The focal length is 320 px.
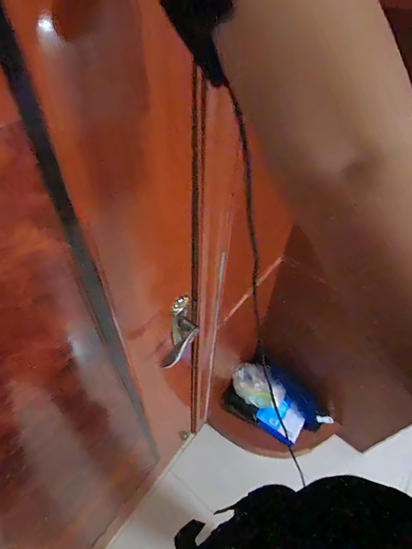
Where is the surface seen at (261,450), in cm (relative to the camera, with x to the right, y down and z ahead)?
(21.7, 69.4, 125.6)

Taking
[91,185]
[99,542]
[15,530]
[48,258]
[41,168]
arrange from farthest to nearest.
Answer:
[99,542], [15,530], [91,185], [48,258], [41,168]

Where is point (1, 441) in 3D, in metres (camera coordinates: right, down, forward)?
(-0.599, 0.490, 0.937)

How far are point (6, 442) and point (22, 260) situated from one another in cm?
93.7

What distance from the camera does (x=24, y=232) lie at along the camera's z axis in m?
0.273

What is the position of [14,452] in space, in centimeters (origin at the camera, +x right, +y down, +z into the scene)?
(-57.1, 53.2, 95.3)

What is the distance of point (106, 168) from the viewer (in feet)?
2.478

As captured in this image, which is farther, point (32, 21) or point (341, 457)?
point (341, 457)

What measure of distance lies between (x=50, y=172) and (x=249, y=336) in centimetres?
106.5

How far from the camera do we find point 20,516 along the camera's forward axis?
2.988 feet

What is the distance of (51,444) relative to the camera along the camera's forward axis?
3.325 feet

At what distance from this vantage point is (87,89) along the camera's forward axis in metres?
0.606

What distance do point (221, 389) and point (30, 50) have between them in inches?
46.54

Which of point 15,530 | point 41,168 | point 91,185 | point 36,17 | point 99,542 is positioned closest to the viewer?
point 41,168

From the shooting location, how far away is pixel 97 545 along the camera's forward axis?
976 millimetres

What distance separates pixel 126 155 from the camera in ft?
2.389

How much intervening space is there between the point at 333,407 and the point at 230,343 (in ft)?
1.548

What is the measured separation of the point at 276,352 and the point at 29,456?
884 mm

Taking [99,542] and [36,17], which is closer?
[36,17]

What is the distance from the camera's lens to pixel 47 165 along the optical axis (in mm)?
264

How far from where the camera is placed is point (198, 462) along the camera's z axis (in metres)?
1.281

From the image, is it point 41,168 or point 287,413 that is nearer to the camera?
point 41,168

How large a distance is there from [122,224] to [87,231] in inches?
3.99
